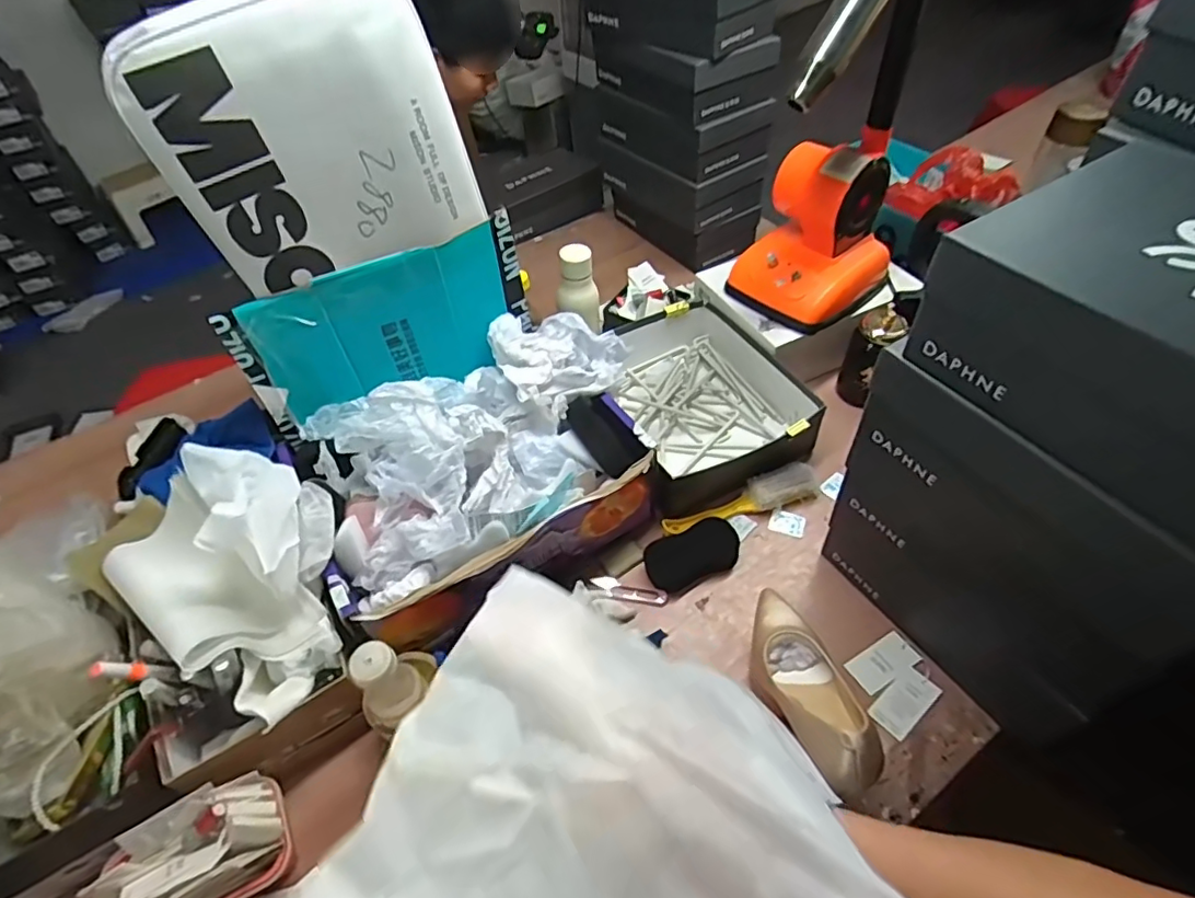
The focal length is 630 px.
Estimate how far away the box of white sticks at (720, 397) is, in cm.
97.4
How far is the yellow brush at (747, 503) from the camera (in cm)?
85.8
